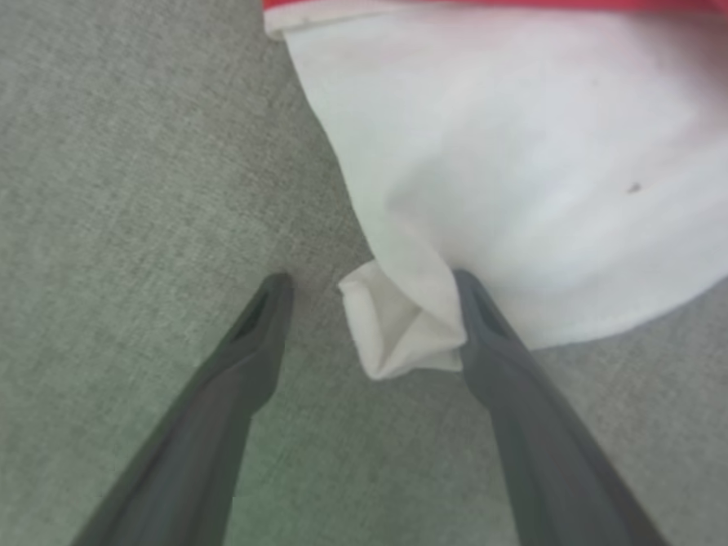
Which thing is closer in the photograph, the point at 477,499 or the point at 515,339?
the point at 515,339

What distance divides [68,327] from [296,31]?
3.63 inches

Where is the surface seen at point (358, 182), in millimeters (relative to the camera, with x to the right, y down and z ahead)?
(-1, -22, 96)

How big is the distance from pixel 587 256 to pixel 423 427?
0.196ft

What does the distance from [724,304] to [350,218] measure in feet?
0.336

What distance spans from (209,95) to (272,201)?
30 millimetres

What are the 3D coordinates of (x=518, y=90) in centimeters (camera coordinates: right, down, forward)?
(3.7, -4.4, 9.2)

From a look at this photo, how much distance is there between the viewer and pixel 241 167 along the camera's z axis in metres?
0.097

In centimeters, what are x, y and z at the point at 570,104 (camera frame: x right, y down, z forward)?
(5.1, -4.1, 9.3)

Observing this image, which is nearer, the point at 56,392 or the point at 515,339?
the point at 515,339

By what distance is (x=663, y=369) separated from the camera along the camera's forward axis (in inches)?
3.97

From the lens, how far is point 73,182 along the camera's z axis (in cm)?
10.0

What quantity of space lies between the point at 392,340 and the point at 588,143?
68mm

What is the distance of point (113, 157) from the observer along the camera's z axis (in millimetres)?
98

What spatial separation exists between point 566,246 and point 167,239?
0.098 meters

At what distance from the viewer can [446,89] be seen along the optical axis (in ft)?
0.305

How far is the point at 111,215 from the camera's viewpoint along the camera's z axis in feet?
0.326

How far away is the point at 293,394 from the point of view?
0.101 m

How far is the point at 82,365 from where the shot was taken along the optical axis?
10.3 cm

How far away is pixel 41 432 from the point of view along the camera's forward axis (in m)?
0.105
